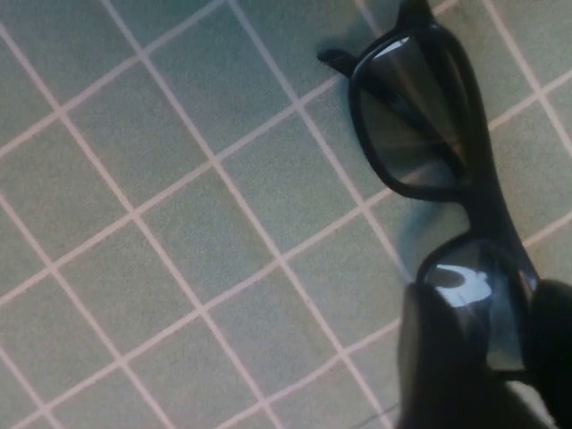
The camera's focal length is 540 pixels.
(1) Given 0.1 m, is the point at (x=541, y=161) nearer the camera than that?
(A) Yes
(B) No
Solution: (B) No
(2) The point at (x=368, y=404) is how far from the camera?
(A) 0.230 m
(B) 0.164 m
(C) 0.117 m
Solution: (A) 0.230 m
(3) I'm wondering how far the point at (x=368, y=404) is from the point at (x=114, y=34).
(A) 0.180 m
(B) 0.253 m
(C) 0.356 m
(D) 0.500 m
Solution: (A) 0.180 m
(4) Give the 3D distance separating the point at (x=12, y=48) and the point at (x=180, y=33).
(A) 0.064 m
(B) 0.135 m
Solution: (A) 0.064 m
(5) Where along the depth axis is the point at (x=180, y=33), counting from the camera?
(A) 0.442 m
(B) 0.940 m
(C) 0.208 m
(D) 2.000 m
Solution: (C) 0.208 m
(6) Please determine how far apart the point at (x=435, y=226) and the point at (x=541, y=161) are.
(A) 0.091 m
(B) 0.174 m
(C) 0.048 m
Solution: (C) 0.048 m
